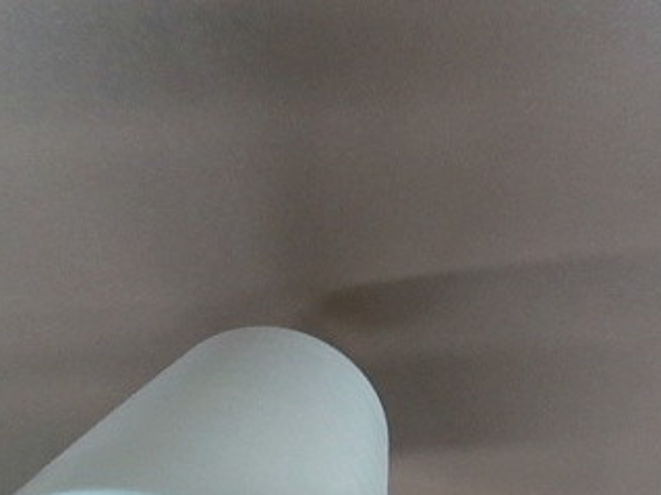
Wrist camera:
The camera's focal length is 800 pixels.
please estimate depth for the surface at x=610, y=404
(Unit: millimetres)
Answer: 211 millimetres
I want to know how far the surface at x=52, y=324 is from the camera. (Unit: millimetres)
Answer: 236 millimetres
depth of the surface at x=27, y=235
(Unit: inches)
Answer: 8.9 inches
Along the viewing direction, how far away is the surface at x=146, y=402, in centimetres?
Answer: 14.7 centimetres
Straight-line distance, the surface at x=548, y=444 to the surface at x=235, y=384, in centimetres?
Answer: 10.8 centimetres
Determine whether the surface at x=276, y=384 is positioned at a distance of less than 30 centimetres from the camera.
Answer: yes
